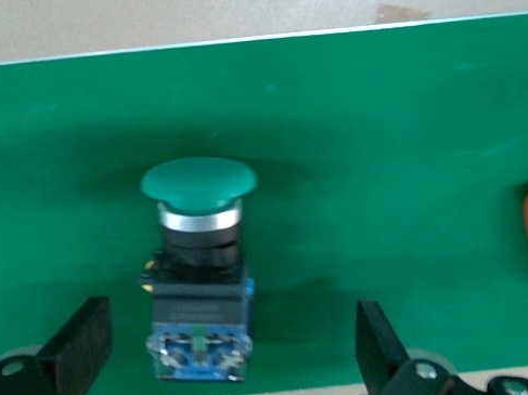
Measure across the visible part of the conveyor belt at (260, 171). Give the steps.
True span ≈ 14.6 cm
Edges: (248, 41), (281, 391)
Span in pixels = sqrt((281 - 248)^2 + (391 - 41)^2) = 352 px
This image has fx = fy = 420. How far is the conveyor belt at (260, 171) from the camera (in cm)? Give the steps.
Distance = focal length * true span / span in pixels = 420 * 14.6 / 352 = 17.4 cm
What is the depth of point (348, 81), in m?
0.155
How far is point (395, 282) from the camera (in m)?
0.171
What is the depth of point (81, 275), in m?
0.168
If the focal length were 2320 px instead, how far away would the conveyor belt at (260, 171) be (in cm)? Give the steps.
Distance = focal length * true span / span in pixels = 2320 * 14.6 / 352 = 96.2 cm
